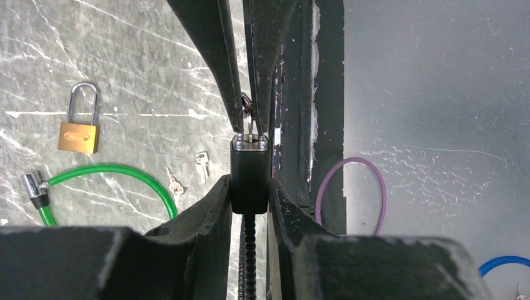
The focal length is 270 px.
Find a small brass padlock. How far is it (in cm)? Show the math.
Position in the image: (78, 134)
Edges: (76, 151), (85, 82)
Size in the image = √((85 - 76)² + (151 - 82)²) = 70 px
Physical size ≈ 11.6 cm
Depth = focal length · physical size / size in the image = 270 · 11.6 / 70 = 44.7 cm
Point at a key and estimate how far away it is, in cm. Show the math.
Position in the image: (201, 156)
Edges: (201, 152), (202, 184)
Size in the image = √((202 - 201)² + (184 - 152)²) = 32 px
Physical size ≈ 5.2 cm
Depth = focal length · physical size / size in the image = 270 · 5.2 / 32 = 43.9 cm
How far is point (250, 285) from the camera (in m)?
0.125
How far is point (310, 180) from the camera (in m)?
0.456
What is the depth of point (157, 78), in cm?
44.8
